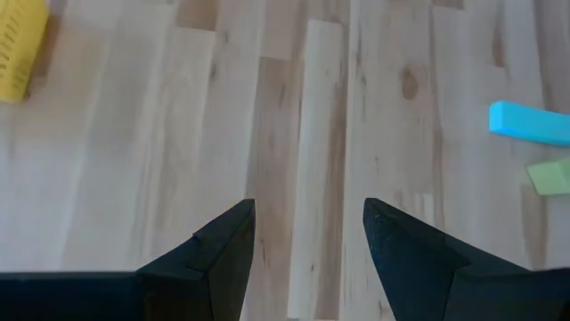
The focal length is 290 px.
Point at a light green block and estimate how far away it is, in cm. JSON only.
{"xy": [549, 173], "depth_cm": 27.4}
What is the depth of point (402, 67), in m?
0.299
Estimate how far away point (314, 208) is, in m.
0.258
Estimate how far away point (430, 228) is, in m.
0.079
